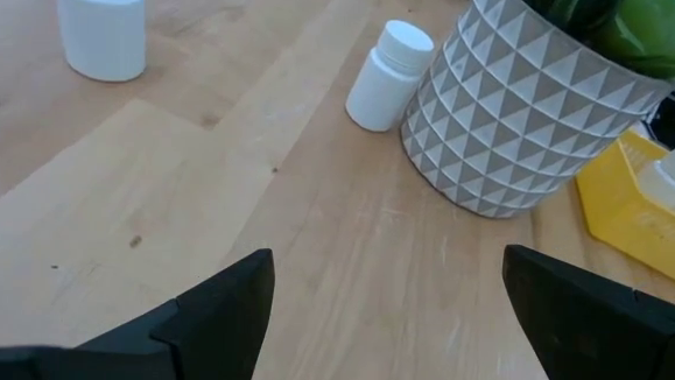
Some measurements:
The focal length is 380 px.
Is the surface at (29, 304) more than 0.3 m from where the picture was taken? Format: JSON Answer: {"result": false}
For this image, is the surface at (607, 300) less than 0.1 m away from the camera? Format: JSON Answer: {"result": true}
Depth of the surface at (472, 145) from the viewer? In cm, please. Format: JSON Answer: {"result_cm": 23.5}
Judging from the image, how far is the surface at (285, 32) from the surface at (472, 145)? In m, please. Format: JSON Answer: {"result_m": 0.196}
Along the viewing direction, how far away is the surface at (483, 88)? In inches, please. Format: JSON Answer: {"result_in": 8.6}
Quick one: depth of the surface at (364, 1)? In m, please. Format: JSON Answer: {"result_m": 0.436}
